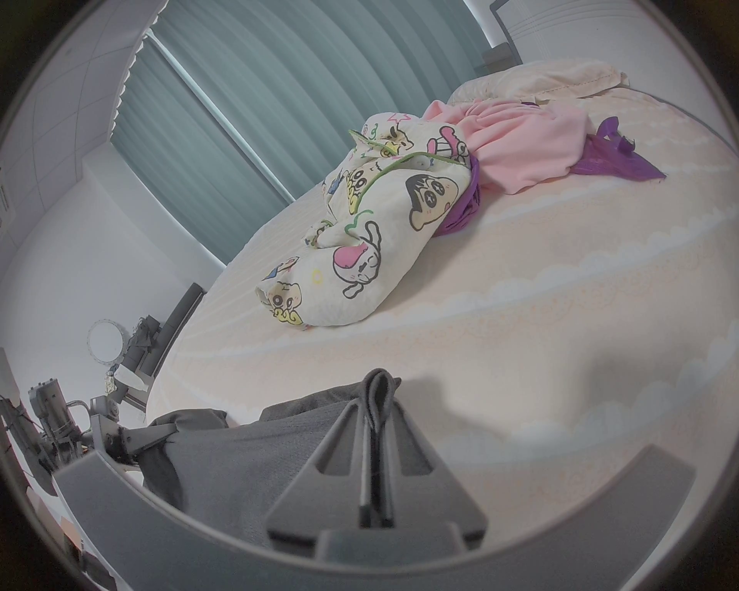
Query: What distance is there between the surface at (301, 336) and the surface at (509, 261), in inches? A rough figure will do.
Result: Roughly 7 inches
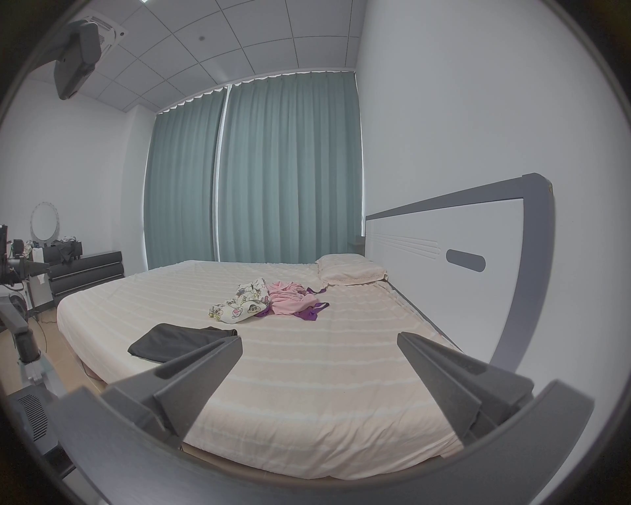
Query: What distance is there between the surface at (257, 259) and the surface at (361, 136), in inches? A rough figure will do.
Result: Roughly 76 inches
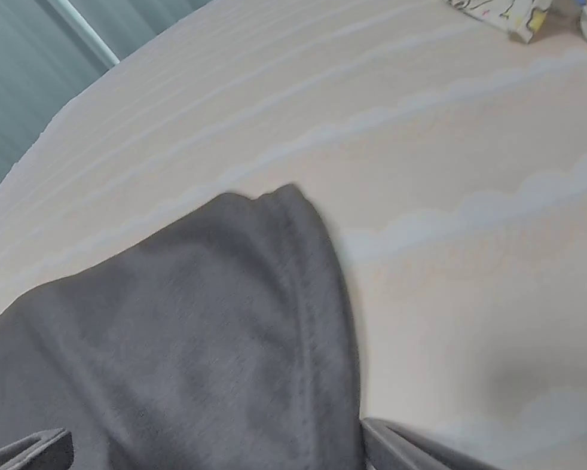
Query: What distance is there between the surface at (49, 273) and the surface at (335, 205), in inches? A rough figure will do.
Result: Roughly 9 inches
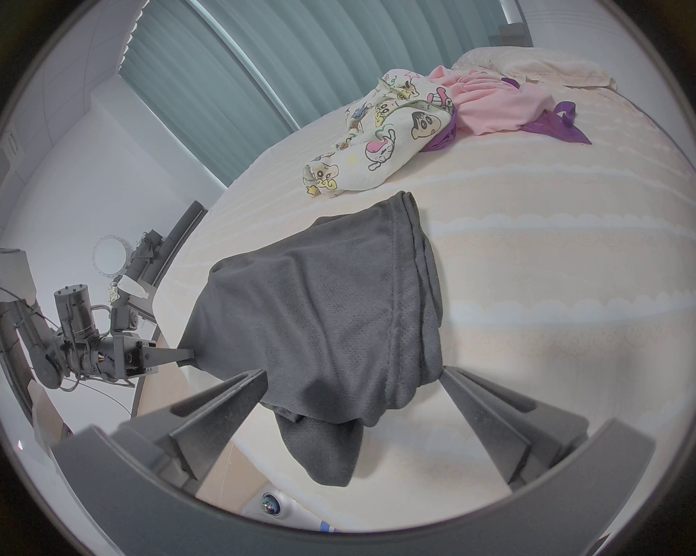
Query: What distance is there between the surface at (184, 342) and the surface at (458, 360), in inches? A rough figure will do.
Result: Roughly 12 inches
